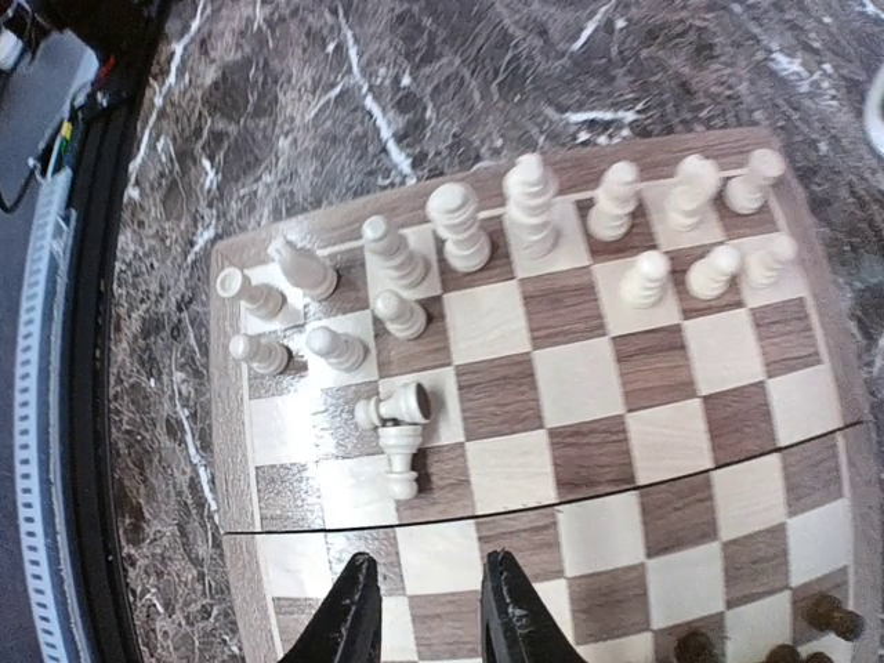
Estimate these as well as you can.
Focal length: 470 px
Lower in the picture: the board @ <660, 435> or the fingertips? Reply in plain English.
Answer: In the picture, the fingertips appear lower than the board @ <660, 435>.
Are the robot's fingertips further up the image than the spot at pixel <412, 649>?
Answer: Yes.
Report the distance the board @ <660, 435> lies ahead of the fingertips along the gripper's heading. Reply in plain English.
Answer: In the gripper's forward direction, the gap from the tips to the board @ <660, 435> measures 6.5 centimetres.
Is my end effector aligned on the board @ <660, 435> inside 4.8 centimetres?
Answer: no
